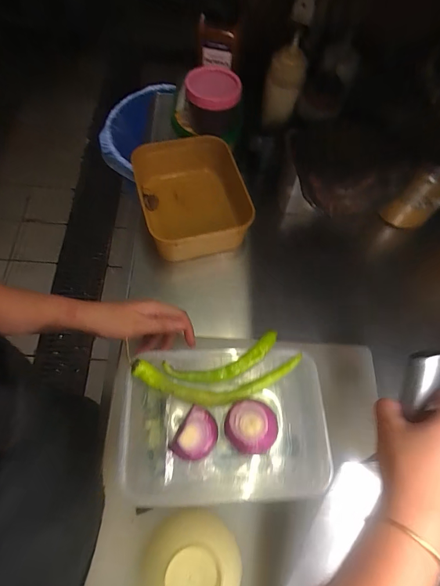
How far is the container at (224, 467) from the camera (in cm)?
31.3
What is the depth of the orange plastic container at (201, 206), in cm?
56.9
